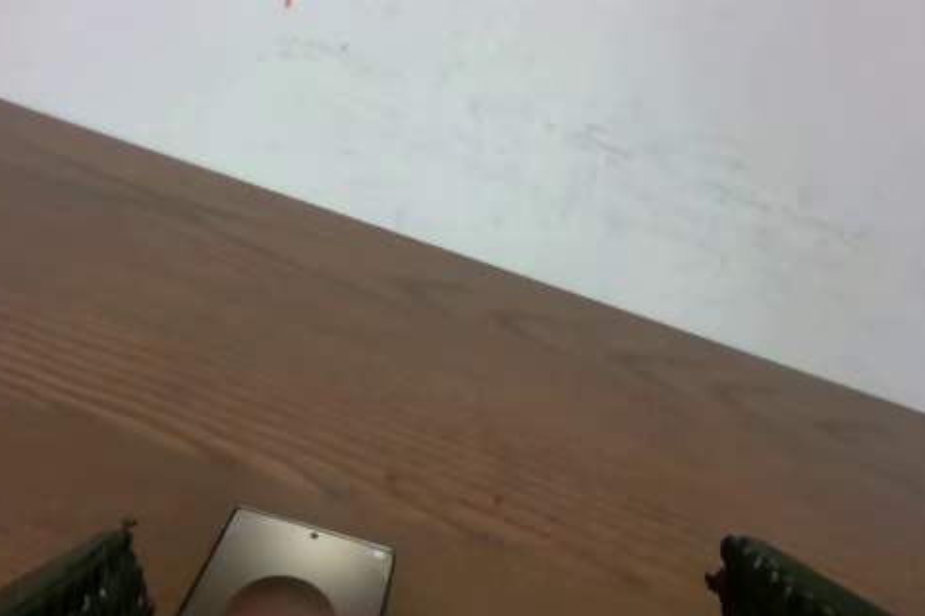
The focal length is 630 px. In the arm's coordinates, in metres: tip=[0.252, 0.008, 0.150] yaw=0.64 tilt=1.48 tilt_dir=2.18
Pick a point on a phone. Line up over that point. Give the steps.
Phone: at (280, 559)
Where the gripper would land: below the image
Offset right in the image ≈ -0.024 m
Offset up in the image ≈ 0.115 m
Image right, in the arm's axes = (cos(yaw), sin(yaw)) = (cos(0.64), sin(0.64)) = (0.802, 0.597)
Image up, in the arm's axes = (-sin(yaw), cos(yaw)) = (-0.597, 0.802)
Move = offset right × image right + offset up × image up = -0.024 × (0.802, 0.597) + 0.115 × (-0.597, 0.802) = (-0.088, 0.078) m
Target = tip + move = (0.252, 0.008) + (-0.088, 0.078) = (0.164, 0.086) m
Length of the move = √((-0.088)² + 0.078²) = 0.118 m
Lined up already (within 0.02 m)? 0.118 ≥ 0.02, so no
